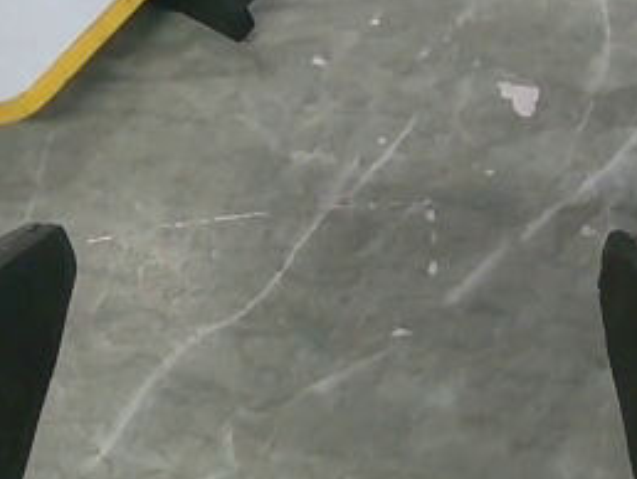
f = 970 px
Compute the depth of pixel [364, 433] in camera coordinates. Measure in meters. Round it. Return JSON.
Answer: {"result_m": 0.26}
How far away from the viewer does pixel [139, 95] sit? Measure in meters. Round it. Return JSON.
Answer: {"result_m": 0.30}
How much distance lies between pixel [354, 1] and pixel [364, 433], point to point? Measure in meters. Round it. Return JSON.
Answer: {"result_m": 0.13}
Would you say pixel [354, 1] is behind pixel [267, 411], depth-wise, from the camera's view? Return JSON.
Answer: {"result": true}
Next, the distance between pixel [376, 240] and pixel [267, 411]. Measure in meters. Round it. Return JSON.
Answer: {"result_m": 0.06}
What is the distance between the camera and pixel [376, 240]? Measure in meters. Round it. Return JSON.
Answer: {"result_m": 0.28}
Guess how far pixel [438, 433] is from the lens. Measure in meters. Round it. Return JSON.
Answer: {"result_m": 0.26}
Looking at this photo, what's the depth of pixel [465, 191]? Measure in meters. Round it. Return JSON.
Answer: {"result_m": 0.28}
